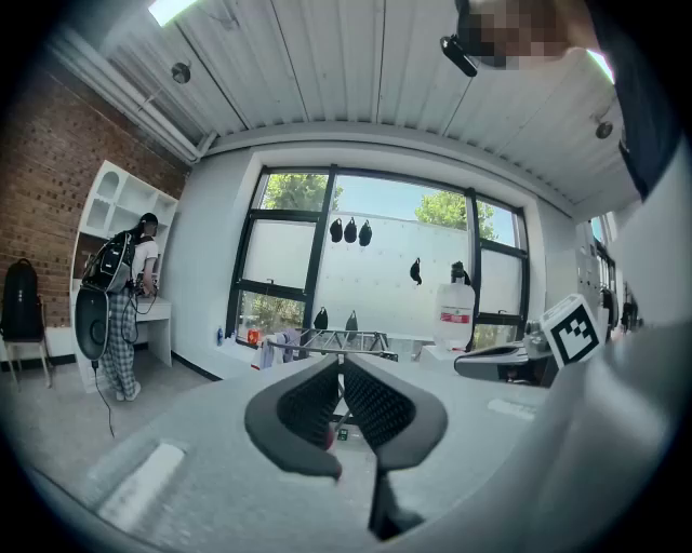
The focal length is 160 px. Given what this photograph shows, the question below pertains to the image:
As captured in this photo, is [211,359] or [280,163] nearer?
[211,359]

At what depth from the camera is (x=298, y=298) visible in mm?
1593

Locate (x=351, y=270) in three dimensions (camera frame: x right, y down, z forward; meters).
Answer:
(0.102, -0.026, 1.654)

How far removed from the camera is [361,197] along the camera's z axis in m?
1.742

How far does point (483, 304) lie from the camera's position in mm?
1450

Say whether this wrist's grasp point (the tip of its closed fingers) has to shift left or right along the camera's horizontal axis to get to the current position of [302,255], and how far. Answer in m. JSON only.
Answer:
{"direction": "left", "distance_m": 0.424}

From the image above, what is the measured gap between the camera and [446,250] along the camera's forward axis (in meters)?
1.593

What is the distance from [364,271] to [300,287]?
0.683 meters

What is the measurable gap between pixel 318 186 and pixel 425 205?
1.258m

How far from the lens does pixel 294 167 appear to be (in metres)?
1.803

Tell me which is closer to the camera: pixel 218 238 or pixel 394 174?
pixel 218 238

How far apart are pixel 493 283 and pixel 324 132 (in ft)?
8.055

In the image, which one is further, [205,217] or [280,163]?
[280,163]

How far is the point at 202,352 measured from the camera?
4.370 ft

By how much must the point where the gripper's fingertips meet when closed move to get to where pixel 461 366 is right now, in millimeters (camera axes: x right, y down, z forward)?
(160, 79, 71)

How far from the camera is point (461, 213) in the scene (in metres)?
1.641

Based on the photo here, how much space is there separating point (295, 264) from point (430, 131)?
2.037 meters

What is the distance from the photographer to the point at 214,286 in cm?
139.9

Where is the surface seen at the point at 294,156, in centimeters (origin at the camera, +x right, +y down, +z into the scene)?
(-54.3, -135.3, 161.2)

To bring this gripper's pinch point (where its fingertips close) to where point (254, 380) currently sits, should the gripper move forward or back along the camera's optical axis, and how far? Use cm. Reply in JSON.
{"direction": "back", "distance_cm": 4.6}

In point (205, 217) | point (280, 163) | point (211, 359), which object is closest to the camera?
point (211, 359)

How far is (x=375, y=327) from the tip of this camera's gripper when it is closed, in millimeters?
1580

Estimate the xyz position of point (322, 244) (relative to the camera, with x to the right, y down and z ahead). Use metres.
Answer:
(-0.193, -0.289, 1.632)

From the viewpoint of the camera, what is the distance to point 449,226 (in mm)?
1633

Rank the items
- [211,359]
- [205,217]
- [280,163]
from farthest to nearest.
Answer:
1. [280,163]
2. [205,217]
3. [211,359]

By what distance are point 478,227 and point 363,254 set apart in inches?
53.90

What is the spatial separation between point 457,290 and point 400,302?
26.78 inches
